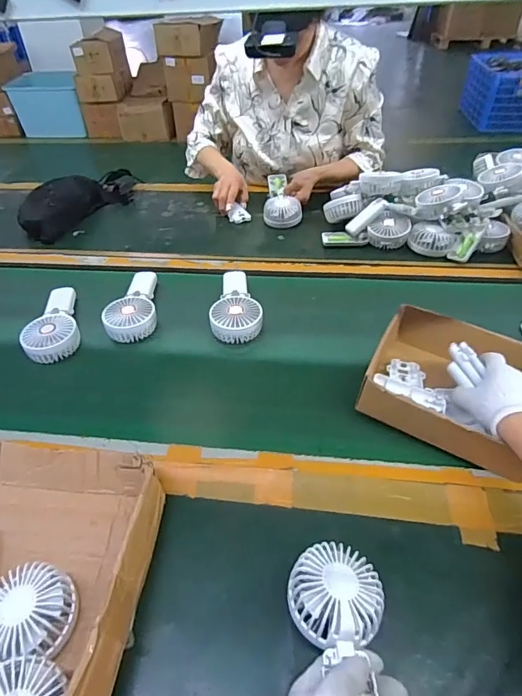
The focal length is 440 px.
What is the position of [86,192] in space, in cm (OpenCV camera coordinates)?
(-44.9, -39.9, 107.0)

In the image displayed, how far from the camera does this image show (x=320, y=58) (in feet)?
3.19

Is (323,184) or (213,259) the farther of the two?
(323,184)

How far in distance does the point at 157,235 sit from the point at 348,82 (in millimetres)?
571

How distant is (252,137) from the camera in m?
1.08

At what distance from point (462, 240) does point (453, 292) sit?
137mm

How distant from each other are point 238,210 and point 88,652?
0.88 m

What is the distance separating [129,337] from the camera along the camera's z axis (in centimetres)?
72.5

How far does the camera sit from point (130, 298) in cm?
74.1

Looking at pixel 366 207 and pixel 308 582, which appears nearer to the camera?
pixel 308 582

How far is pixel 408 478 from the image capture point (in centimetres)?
54.7

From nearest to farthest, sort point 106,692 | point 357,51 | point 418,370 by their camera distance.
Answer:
point 106,692
point 418,370
point 357,51

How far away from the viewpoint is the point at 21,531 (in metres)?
0.50

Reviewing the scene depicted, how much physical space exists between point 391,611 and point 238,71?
1.12 metres

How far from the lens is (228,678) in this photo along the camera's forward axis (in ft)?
1.39

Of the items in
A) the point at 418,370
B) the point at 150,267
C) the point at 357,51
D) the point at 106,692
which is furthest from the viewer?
the point at 357,51

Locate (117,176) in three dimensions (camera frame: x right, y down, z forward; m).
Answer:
(-0.396, -0.477, 1.156)

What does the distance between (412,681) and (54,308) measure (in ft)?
2.32

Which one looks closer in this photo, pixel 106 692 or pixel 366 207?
pixel 106 692

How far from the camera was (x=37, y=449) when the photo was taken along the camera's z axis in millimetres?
534

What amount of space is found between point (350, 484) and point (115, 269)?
1.999 feet

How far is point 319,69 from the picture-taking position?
0.98m

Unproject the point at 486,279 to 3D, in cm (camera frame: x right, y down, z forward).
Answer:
(42.6, -13.4, 84.6)
